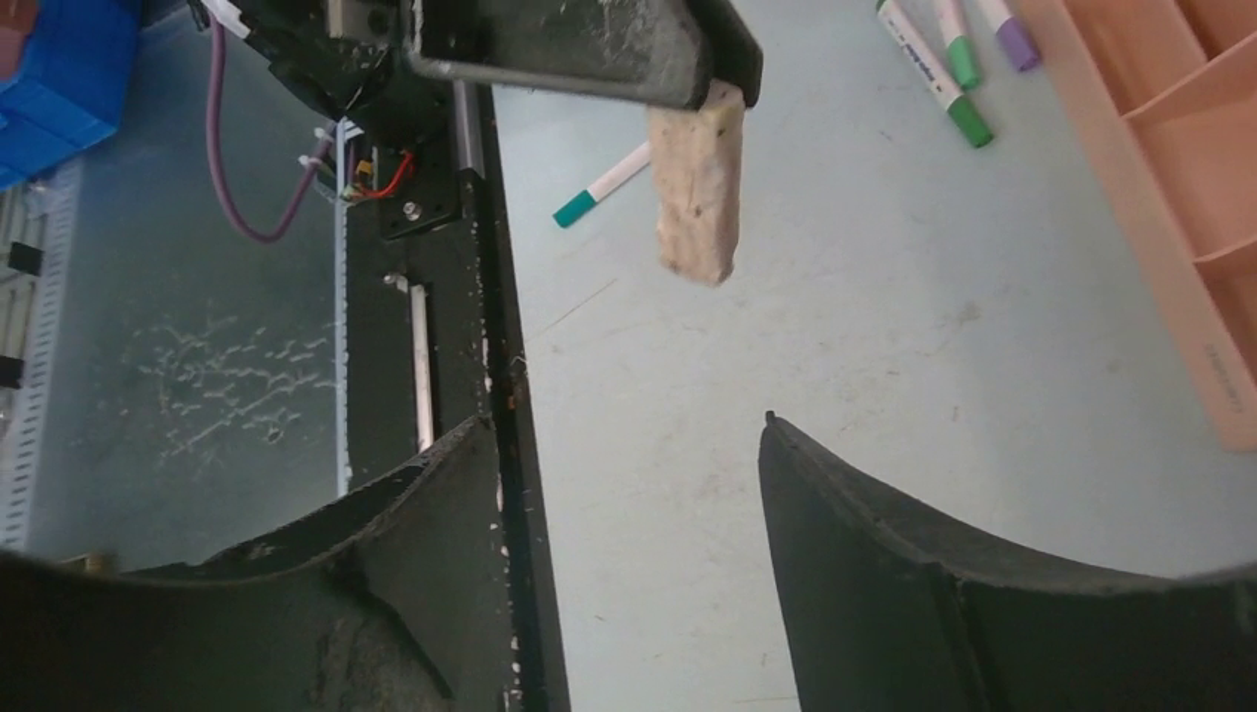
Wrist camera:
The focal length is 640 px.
> Before I do anything, I need to know how wide the small pale beige block is. Give it in millimetres. Say it as you would aloud.
Twenty-one millimetres
> How do the marker at [953, 103] and the small pale beige block compare, which is closer to the camera?
The small pale beige block
